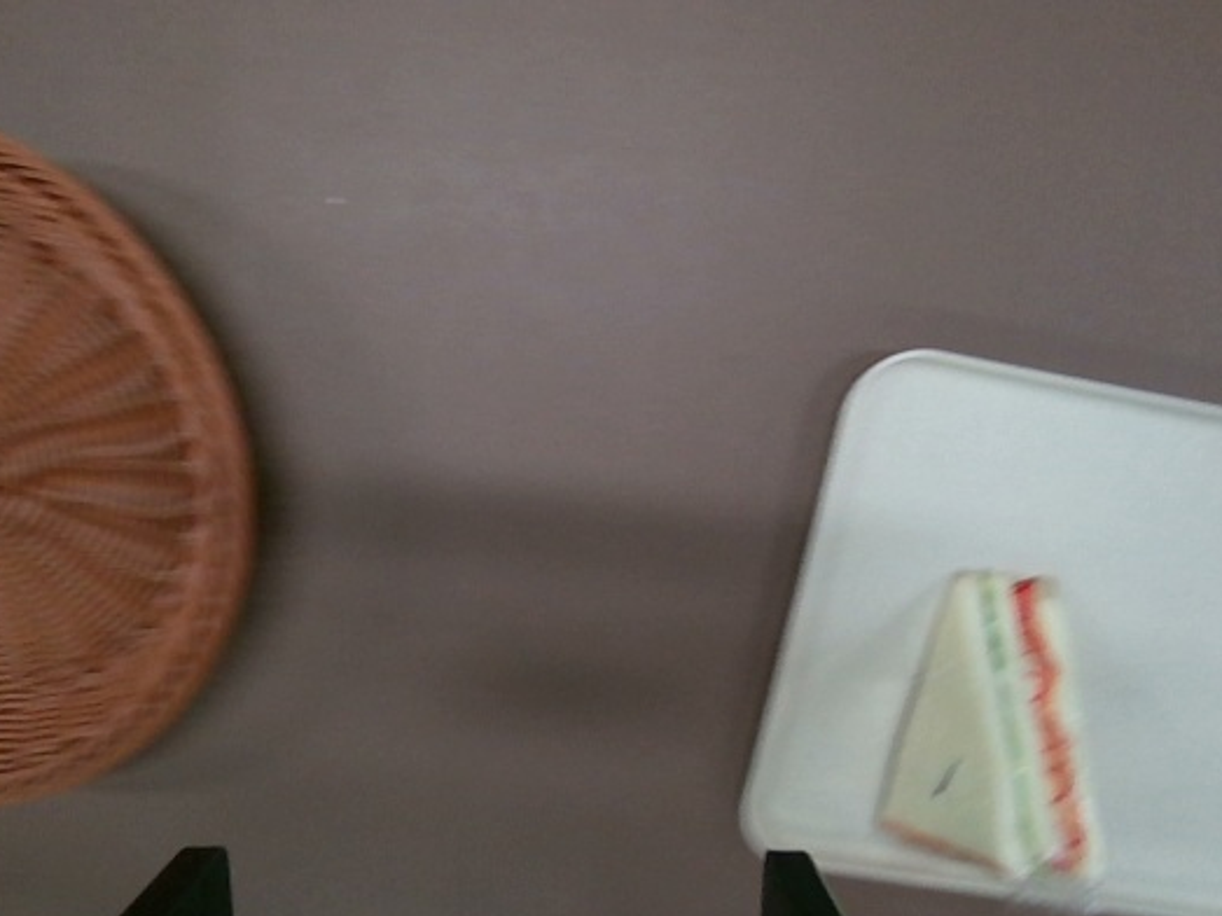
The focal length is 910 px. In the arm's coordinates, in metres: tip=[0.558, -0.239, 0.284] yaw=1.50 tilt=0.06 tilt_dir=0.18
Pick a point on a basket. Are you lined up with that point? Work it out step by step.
Basket: at (38, 496)
Going straight down, the gripper lands at: (533, 551)
Error right in the picture ≈ -0.225 m
Error up in the picture ≈ 0.031 m
Picture right, in the arm's axes = (cos(yaw), sin(yaw)) = (cos(1.50), sin(1.50)) = (0.071, 0.997)
Picture up, in the arm's axes = (-sin(yaw), cos(yaw)) = (-0.997, 0.071)
Move = error right × picture right + error up × picture up = -0.225 × (0.071, 0.997) + 0.031 × (-0.997, 0.071) = (-0.047, -0.222) m
Goal = tip + move = (0.558, -0.239) + (-0.047, -0.222) = (0.511, -0.461) m
Distance to move = √((-0.047)² + (-0.222)²) = 0.227 m
Lined up (within 0.02 m)? 0.227 ≥ 0.02, so no
